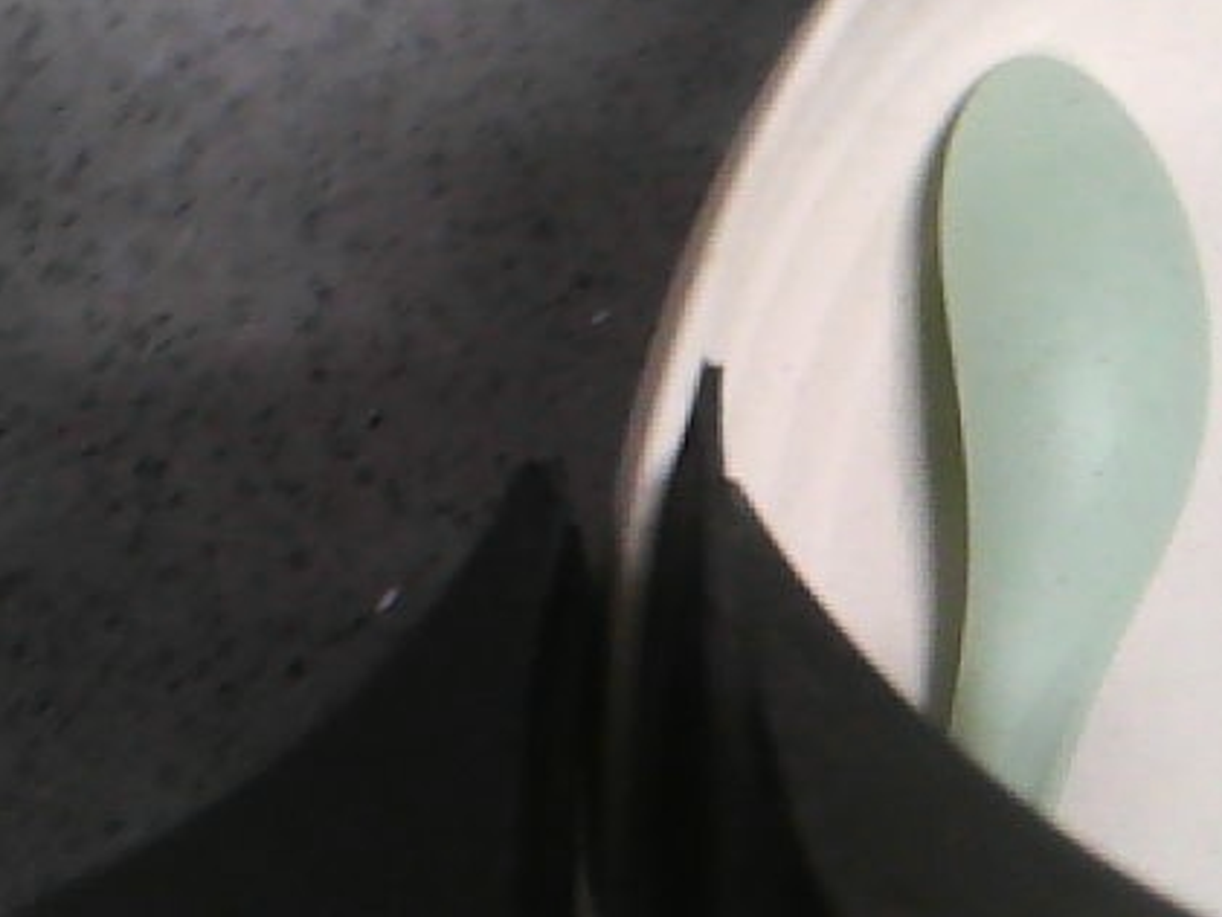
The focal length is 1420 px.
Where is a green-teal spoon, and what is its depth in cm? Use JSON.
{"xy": [1075, 288], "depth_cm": 17.8}
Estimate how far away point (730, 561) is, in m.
0.101
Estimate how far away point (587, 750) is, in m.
0.108
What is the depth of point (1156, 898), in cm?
6.6
